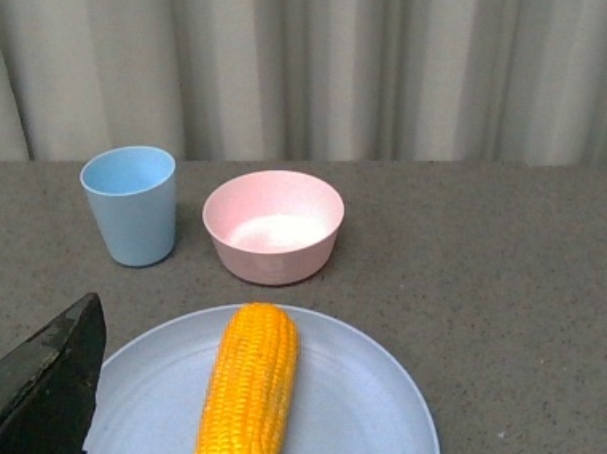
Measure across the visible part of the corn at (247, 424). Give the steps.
Actual span ≈ 4.8 cm
Opposite edges: (201, 416), (284, 432)
Apparent span = √((284 − 201)² + (432 − 416)²) = 85 px
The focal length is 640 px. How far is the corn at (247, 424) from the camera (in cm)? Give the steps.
Depth = focal length × actual span / apparent span = 640 × 4.8 / 85 = 36.1 cm
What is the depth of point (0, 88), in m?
0.676
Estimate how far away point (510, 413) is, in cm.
41.5
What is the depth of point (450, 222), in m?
0.604
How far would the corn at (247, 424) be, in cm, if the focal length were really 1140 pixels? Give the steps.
Depth = focal length × actual span / apparent span = 1140 × 4.8 / 85 = 64.4 cm
